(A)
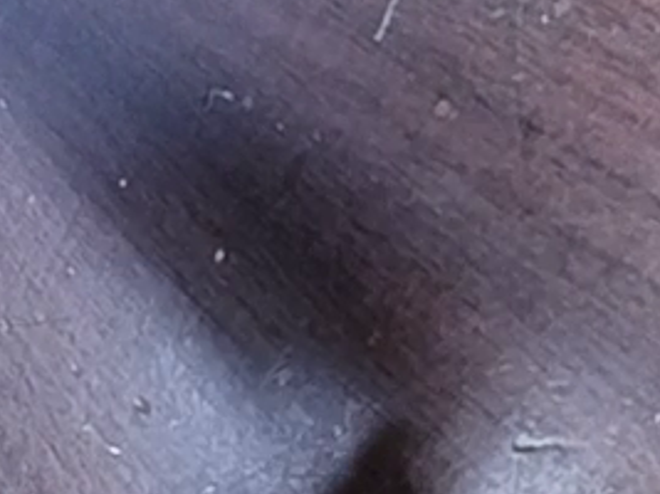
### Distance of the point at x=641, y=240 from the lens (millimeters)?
~83 mm.

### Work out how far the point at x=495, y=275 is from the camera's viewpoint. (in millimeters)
~92 mm.

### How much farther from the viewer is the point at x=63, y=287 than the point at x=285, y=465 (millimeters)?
~26 mm.

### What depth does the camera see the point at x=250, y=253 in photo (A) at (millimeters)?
~110 mm.

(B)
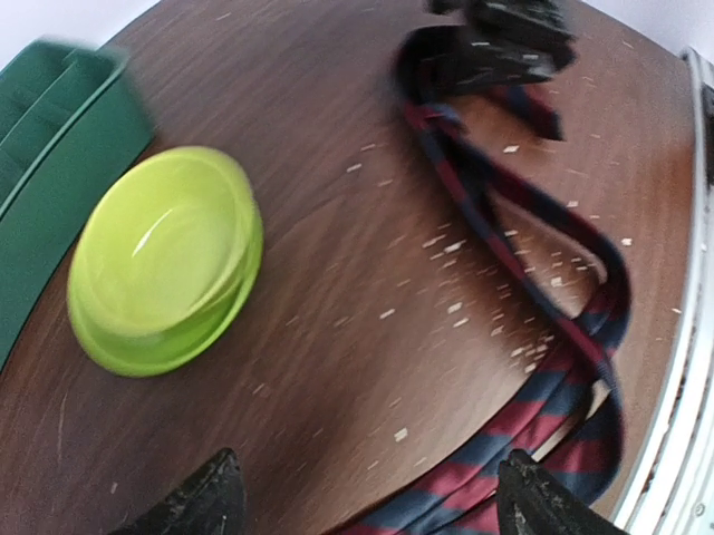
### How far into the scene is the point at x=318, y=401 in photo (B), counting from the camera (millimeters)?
~208 mm.

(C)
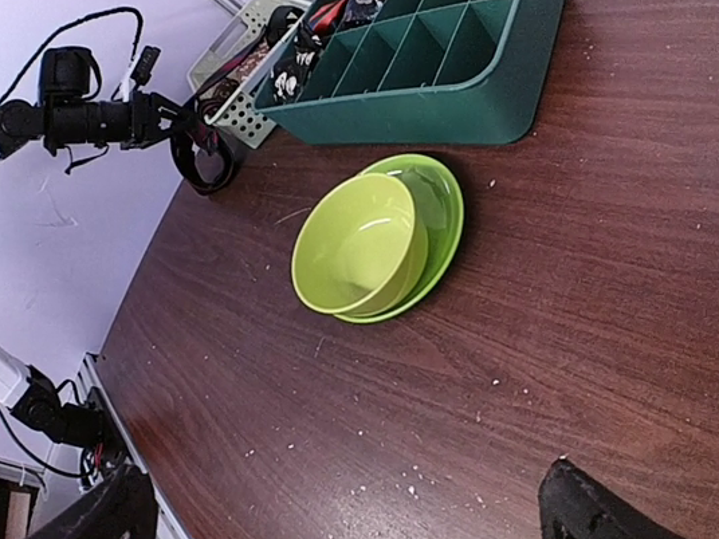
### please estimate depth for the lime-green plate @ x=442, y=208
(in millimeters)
~344 mm.

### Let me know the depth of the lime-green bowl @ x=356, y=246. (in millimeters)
~379 mm.

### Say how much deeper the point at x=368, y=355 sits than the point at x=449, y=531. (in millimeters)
~99 mm.

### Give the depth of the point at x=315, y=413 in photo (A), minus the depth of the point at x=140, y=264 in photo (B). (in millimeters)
-113 mm.

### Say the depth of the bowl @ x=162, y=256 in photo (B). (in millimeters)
~223 mm.

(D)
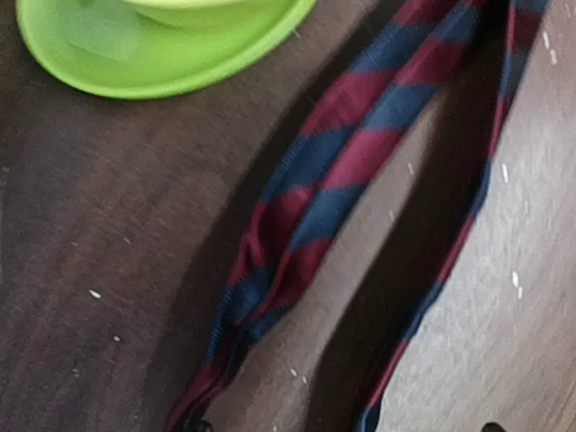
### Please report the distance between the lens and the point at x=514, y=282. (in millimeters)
~178 mm.

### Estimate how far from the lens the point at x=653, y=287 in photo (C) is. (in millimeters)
~233 mm.

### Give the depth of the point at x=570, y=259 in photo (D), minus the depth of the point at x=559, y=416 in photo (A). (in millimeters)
92 mm.

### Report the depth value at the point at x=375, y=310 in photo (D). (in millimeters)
~176 mm.

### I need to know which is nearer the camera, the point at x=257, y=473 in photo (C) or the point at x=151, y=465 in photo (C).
The point at x=257, y=473 in photo (C).

